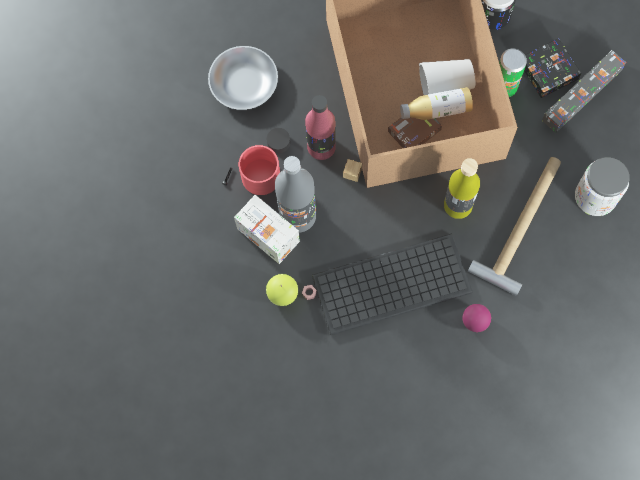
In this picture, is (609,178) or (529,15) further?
(529,15)

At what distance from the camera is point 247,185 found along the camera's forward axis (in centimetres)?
238.4

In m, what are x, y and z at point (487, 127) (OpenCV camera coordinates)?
(0.356, -0.239, 2.447)

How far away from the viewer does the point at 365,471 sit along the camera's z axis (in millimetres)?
2244

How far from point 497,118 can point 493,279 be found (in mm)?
341

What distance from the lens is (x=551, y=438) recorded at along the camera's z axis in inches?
88.83

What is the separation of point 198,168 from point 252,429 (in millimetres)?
563

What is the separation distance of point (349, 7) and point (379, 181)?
39.6 centimetres

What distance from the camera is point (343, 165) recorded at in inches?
95.72

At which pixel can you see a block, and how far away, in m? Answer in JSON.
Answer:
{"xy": [352, 170], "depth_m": 2.394}

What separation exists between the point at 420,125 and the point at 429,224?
0.21 metres

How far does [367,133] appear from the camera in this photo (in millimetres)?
2448

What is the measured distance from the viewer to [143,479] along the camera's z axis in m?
2.25

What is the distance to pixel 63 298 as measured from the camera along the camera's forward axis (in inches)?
92.84

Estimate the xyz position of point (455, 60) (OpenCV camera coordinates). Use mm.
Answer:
(285, -378, 2427)

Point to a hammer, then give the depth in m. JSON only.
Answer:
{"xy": [516, 235], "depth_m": 2.352}

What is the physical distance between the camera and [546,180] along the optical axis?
238.6 centimetres

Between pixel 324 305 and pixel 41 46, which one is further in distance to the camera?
pixel 41 46
